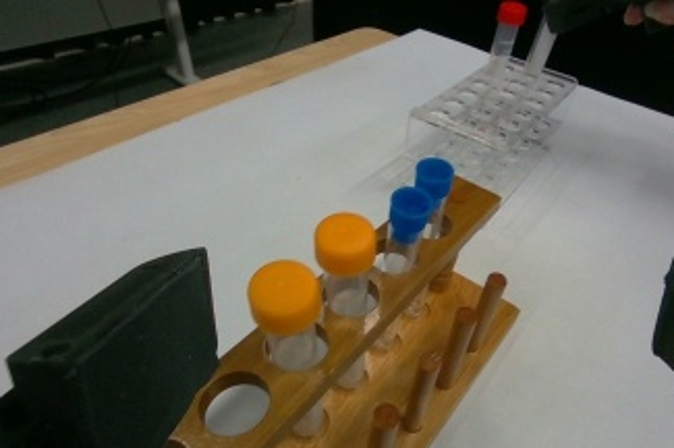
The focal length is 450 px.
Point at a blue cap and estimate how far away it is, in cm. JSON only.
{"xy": [411, 208], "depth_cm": 17.6}
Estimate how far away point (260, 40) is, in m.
2.153
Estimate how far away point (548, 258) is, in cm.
33.6
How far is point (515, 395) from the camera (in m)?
0.253
